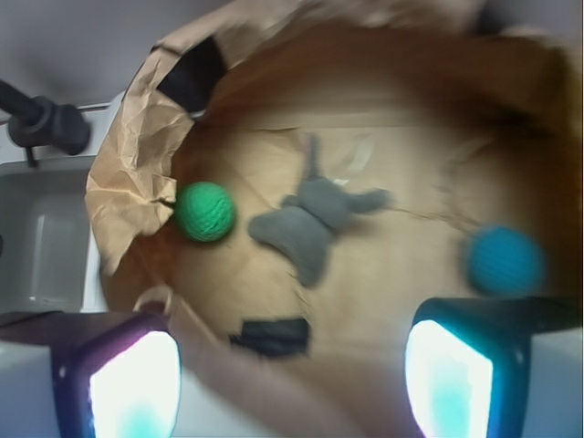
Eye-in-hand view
Compute the depth of the point at 413,96 in camera coordinates.
About 0.207 m.
What distance separates the point at 514,196 from the camera?
About 0.192 m.
does the point at 520,190 exceed 0.09 m in distance from the camera
Yes.
Need to know how much deeper the point at 455,271 is than the point at 554,104.
About 0.053 m.
What distance separates the point at 374,89 from the camera?
About 0.211 m.
How far into the scene is the point at 542,145, counting from the camera?
About 0.173 m.
